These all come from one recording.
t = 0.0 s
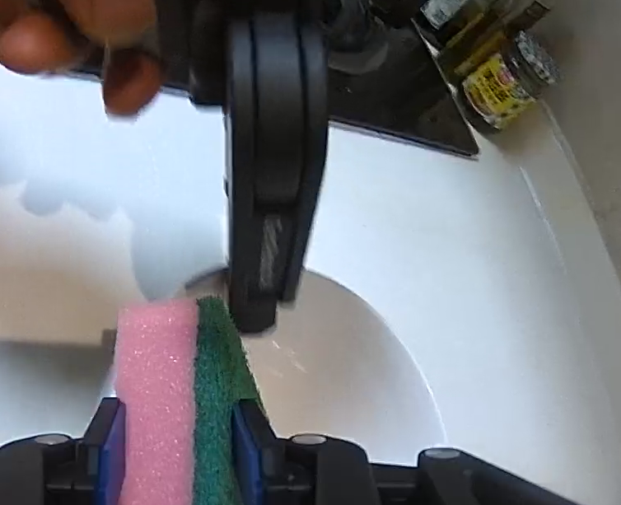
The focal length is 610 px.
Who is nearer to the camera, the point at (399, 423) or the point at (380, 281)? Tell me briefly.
The point at (399, 423) is closest.

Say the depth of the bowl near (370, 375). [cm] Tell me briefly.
Estimated at 30.5 cm.

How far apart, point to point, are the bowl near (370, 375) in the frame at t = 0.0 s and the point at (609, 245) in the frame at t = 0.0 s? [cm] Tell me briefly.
About 38.1 cm, straight-line.

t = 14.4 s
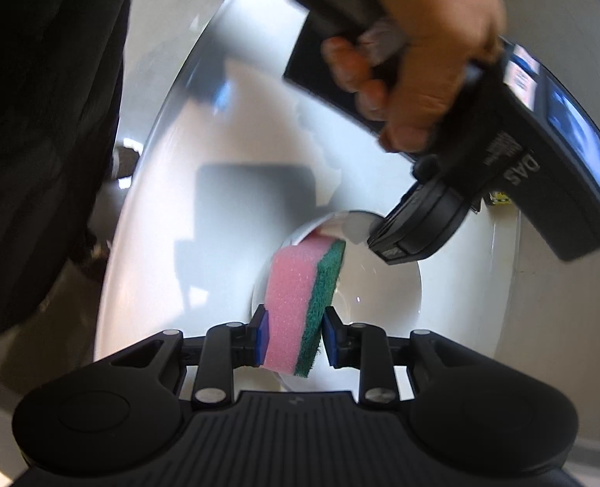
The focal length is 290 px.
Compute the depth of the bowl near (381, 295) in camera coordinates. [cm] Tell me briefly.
Estimated at 26.2 cm.

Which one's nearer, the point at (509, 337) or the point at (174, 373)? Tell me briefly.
the point at (174, 373)

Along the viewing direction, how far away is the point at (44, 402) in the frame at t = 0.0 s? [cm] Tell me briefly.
Its depth is about 24.8 cm.

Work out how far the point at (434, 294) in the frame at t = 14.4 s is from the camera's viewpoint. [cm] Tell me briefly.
It's roughly 33.1 cm from the lens.

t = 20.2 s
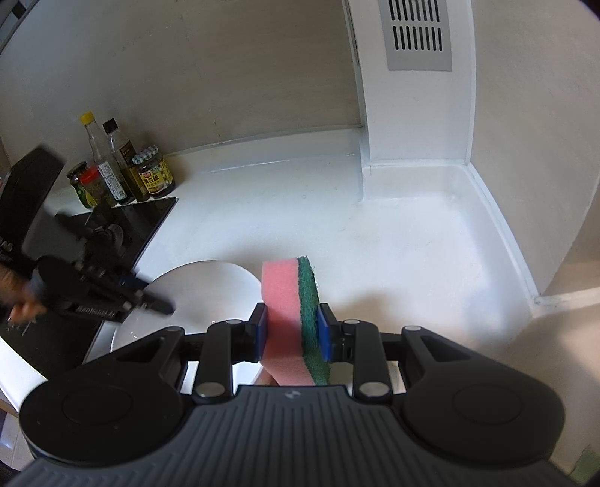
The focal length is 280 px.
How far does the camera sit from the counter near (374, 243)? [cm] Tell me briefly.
Estimated at 32.9 cm.

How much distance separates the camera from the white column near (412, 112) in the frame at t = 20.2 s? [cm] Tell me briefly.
I'd estimate 29.7 cm.

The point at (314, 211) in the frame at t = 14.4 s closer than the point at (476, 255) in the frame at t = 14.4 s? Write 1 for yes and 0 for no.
1

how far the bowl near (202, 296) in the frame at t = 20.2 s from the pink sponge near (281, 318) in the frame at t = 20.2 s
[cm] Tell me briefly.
About 17.1 cm.

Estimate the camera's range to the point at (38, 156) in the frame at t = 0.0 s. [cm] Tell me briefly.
30.0 cm from the camera.

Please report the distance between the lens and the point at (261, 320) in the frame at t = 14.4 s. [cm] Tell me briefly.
Looks like 11.7 cm.

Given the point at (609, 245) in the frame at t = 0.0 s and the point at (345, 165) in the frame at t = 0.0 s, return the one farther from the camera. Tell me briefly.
The point at (609, 245) in the frame at t = 0.0 s sits farther back.

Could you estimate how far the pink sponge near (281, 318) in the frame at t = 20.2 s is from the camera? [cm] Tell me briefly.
Depth: 12.8 cm.

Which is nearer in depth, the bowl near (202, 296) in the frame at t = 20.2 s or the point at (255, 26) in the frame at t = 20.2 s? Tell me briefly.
The bowl near (202, 296) in the frame at t = 20.2 s, by the look of it.

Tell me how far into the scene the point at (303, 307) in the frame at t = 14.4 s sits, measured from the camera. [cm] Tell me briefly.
Roughly 12.9 cm.

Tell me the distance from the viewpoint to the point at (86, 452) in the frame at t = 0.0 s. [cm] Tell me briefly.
The point at (86, 452) in the frame at t = 0.0 s sits about 9.8 cm away.

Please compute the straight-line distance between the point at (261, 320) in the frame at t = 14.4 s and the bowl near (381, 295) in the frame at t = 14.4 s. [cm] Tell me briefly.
roughly 17.3 cm

